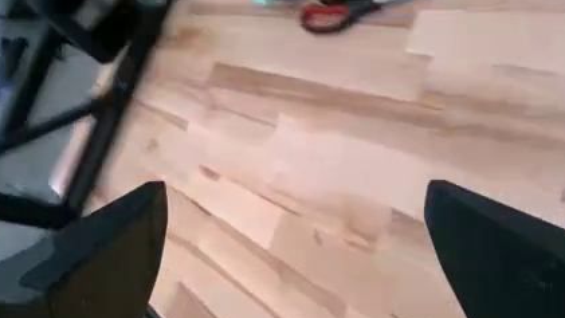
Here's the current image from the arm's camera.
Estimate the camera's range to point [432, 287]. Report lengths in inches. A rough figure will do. About 13 inches
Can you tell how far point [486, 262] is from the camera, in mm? About 87 millimeters
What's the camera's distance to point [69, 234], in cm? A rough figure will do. About 7 centimeters
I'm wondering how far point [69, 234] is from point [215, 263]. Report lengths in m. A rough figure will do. About 0.43 meters
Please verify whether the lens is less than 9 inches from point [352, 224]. No
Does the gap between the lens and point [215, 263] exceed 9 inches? Yes
